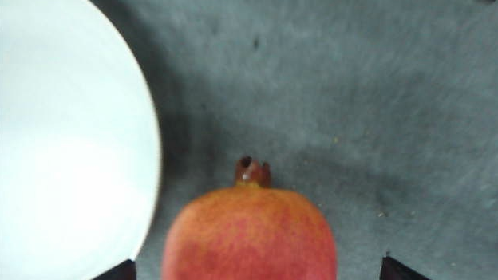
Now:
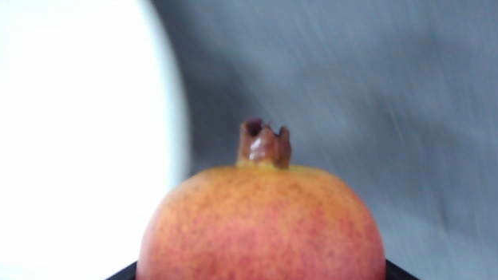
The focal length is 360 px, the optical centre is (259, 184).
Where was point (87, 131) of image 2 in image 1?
[79, 161]
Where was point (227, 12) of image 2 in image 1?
[188, 58]
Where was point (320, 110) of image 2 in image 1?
[269, 126]
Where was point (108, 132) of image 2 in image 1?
[96, 160]
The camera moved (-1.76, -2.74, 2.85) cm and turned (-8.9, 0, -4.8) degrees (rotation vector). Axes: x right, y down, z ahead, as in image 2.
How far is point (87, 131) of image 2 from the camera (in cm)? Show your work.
Match in image 1: (79, 161)
Lens distortion: small
Corrected for the turn = (79, 161) rotated by (8.9, 0, 4.8) degrees = (79, 88)
Parallax in y = 88 - 131 = -43 px
Pixels from centre = 88 - 184 = -96 px
Depth = (focal length * move down - pixels from centre * move ahead) / parallax = (360 * (-2.74) - (-96) * 2.85) / (-43) = (-986.4 - (-273.6)) / (-43) = -712.8 / (-43) = 16.6 cm
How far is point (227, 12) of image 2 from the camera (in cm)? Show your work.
Match in image 1: (188, 58)
Lens distortion: small
Corrected for the turn = (188, 58) rotated by (8.9, 0, 4.8) degrees = (197, -15)
Parallax in x = 197 - 227 = -30 px
Pixels from centre = 197 - 259 = -62 px
Depth = (focal length * move right - pixels from centre * move ahead) / parallax = (360 * (-1.76) - (-62) * 2.85) / (-30) = (-633.6 - (-176.7)) / (-30) = -456.9 / (-30) = 15.2 cm
